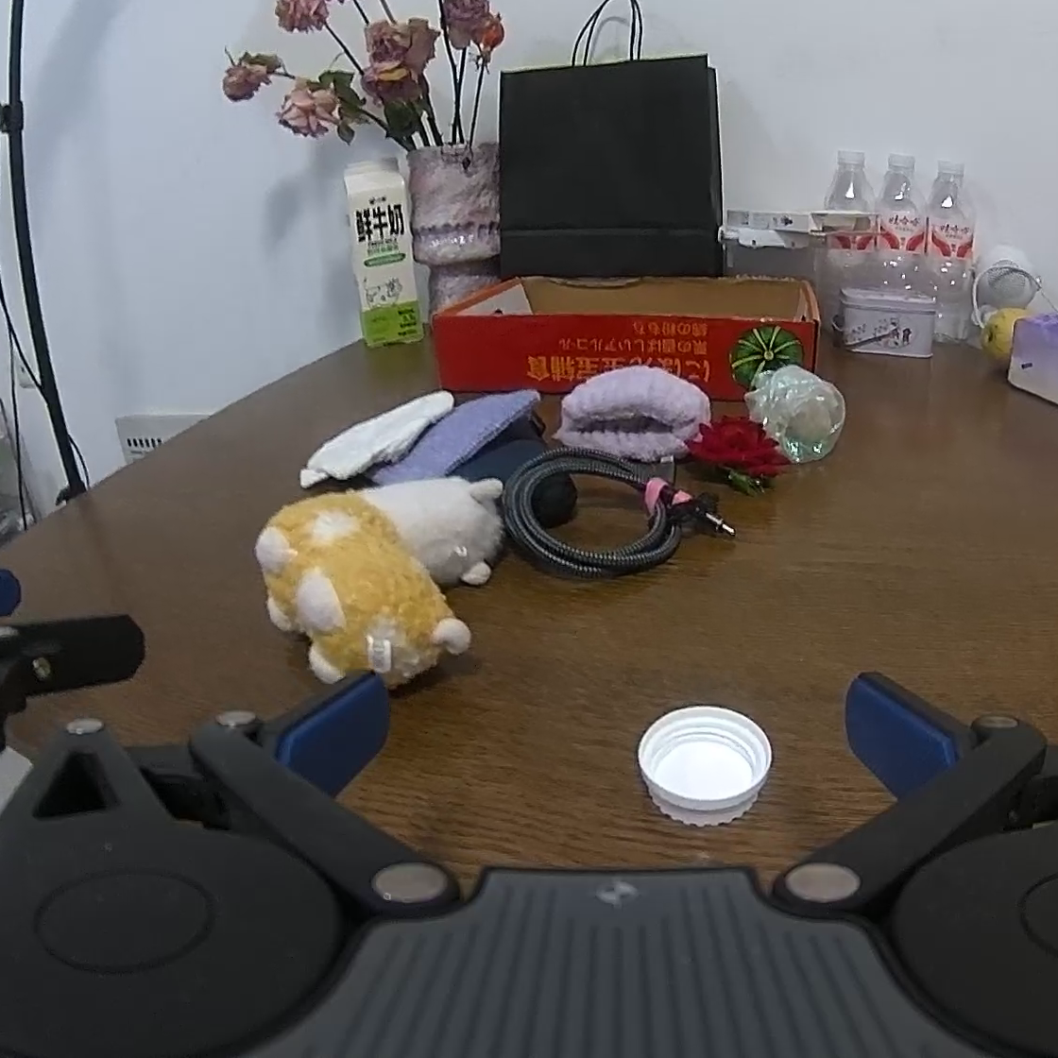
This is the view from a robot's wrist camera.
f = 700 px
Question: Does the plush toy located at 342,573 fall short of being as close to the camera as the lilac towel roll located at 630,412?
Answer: No

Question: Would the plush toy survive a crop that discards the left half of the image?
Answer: No

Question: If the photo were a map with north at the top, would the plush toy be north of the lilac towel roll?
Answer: No

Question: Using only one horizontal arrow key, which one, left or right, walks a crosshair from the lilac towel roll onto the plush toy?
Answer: Left

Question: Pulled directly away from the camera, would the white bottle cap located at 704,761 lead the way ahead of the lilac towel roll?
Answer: No

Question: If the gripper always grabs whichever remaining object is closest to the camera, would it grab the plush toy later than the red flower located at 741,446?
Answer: No

